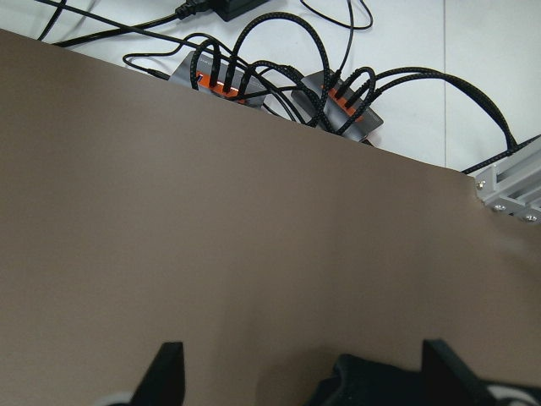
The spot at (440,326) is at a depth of 30cm.
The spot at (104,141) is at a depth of 31cm.
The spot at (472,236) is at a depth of 35cm.
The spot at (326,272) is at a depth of 30cm.
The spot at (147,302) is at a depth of 26cm.
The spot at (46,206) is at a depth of 28cm.
